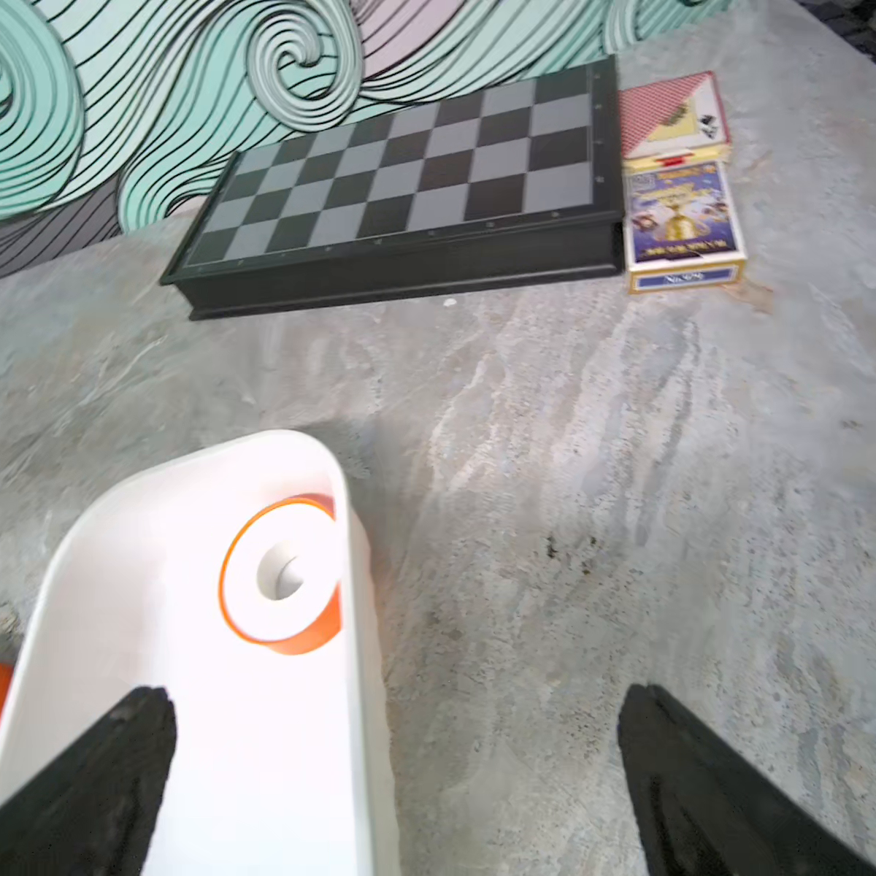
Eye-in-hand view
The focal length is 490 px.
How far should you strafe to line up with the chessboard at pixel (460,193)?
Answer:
4.8 cm right
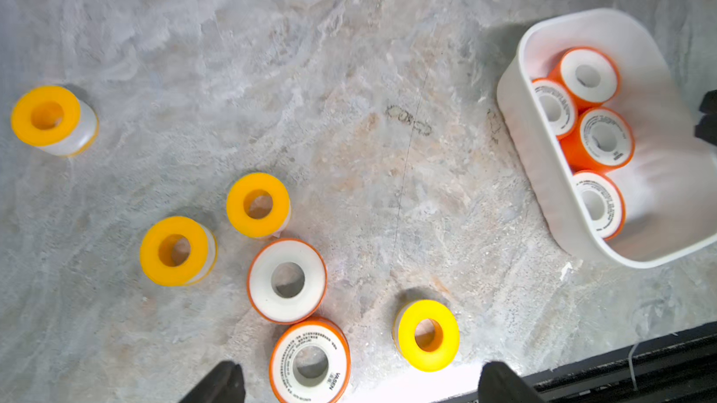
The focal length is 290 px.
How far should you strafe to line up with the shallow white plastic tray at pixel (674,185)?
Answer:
36.1 cm right
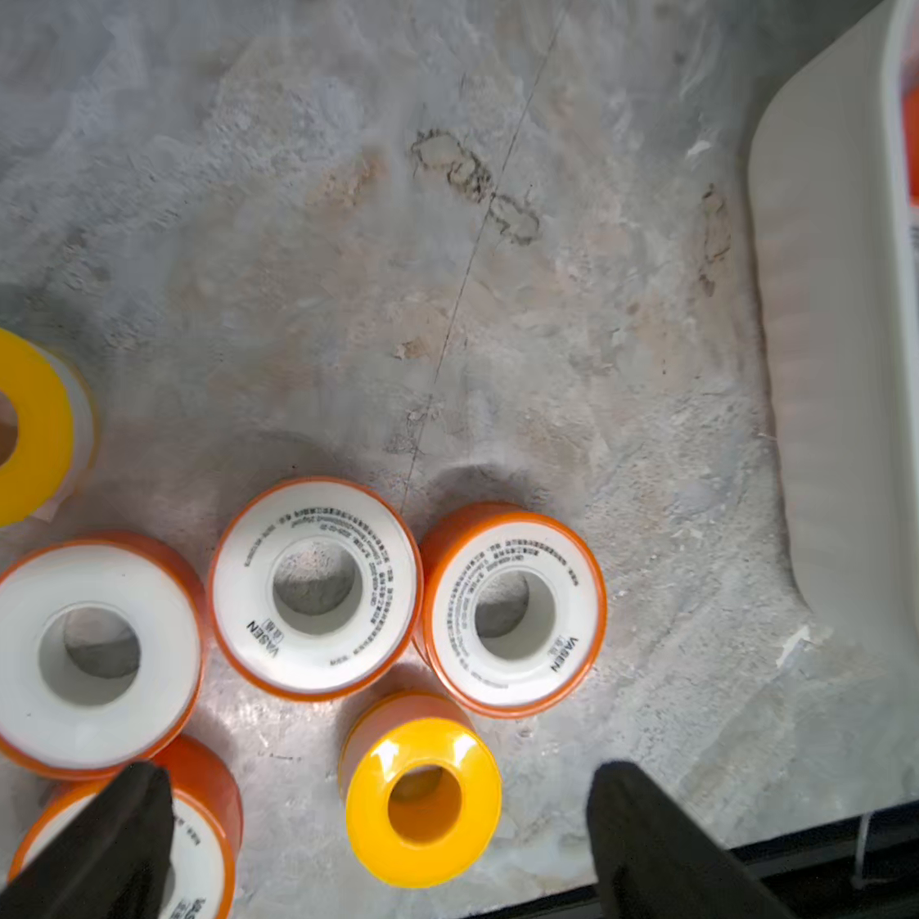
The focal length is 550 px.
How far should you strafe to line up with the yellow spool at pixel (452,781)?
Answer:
2.8 cm right
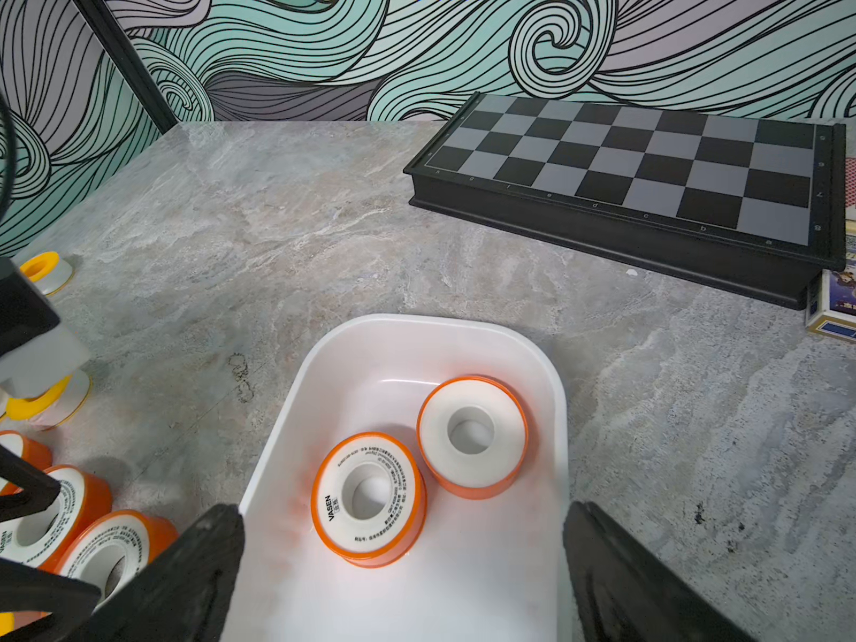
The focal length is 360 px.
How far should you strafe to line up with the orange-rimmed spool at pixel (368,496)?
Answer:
1.9 cm left
